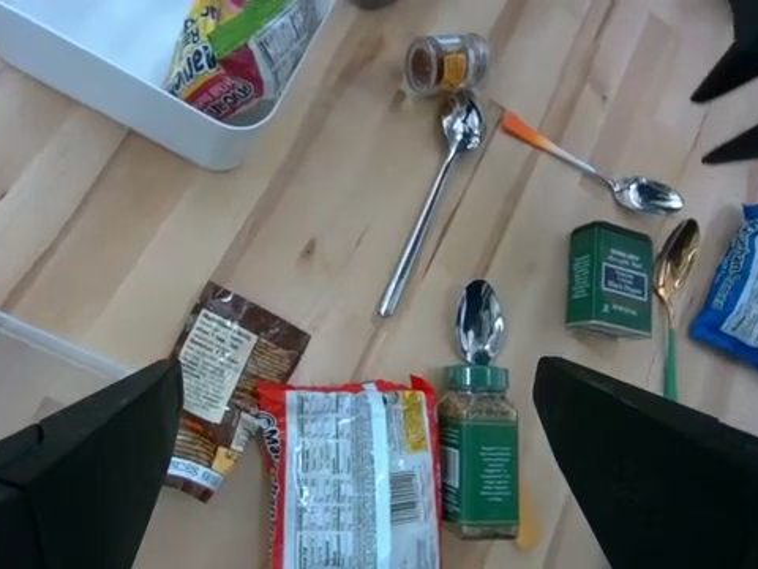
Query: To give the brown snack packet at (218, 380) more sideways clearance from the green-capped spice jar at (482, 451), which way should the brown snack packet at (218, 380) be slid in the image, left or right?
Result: left
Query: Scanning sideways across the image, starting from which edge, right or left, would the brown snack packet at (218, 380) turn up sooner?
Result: left
